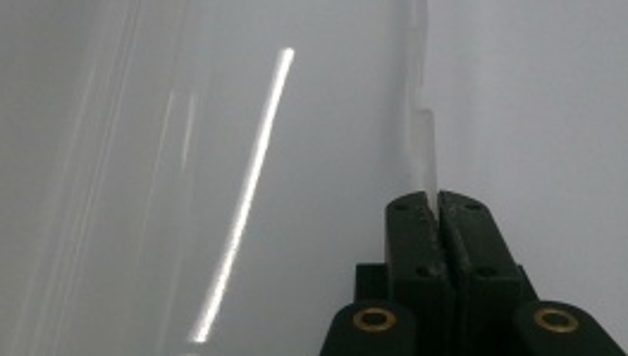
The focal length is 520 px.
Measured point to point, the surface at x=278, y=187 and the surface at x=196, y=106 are 4 cm apart.
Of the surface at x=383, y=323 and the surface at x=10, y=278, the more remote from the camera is the surface at x=10, y=278.
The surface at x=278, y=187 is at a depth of 14 cm.
